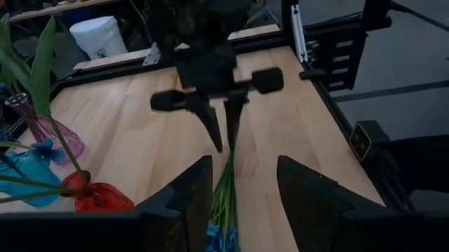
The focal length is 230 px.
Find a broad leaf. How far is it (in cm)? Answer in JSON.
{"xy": [43, 64], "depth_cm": 22.8}
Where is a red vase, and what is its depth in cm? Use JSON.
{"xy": [99, 198], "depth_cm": 29.3}
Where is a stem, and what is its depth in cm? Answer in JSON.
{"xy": [49, 116], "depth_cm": 24.6}
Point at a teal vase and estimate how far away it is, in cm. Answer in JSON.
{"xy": [31, 169], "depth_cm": 36.7}
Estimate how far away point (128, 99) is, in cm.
61.1
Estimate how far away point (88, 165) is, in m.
0.451
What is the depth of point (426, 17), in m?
2.405
